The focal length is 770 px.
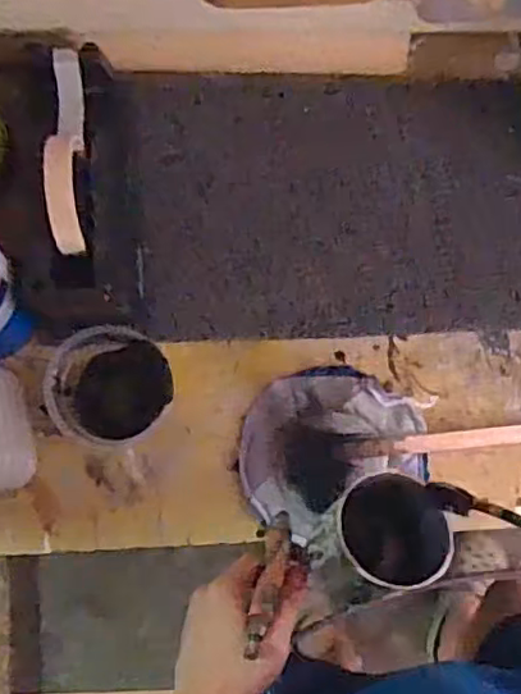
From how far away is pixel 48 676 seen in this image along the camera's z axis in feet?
4.037

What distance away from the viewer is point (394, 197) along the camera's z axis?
2.255ft

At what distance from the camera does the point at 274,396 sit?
668mm

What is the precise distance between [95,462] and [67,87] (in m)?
0.296

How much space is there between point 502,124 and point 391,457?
304mm

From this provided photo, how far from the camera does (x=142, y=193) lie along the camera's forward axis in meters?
0.680

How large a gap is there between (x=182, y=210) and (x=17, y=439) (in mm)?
238

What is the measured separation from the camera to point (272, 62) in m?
0.687

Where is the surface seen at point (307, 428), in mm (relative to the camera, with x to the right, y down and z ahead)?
(42, 72, 660)

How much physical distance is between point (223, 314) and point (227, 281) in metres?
0.029

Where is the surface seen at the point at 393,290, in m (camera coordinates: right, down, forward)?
(0.119, -0.049, 0.688)

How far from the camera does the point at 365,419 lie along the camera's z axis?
66.2 cm

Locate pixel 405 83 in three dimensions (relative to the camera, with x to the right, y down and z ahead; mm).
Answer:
(124, -219, 682)

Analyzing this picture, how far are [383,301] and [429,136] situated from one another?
14.5 centimetres

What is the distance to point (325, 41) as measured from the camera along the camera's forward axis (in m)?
0.681

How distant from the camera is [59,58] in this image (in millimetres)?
624

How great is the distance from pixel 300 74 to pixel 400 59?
3.35 inches

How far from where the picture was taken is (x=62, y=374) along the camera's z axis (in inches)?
23.39
